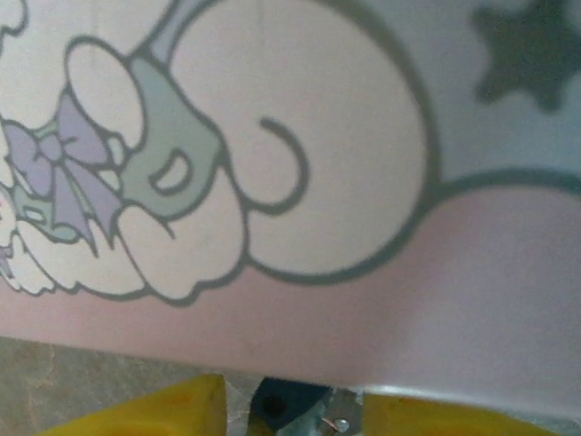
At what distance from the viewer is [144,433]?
0.07m

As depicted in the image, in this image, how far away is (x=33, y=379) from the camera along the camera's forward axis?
0.34 meters

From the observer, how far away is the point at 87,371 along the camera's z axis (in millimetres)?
272

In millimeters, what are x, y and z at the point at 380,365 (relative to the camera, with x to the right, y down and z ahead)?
(11, 18, 53)

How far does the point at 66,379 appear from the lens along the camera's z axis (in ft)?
0.98

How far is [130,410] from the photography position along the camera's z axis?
7.4cm

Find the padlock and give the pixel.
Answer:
(280, 419)

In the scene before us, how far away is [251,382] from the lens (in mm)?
178

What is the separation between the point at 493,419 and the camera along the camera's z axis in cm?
6.9

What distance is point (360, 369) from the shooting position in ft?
0.18

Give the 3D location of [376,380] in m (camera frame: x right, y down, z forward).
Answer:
(0.011, 0.020, 0.054)
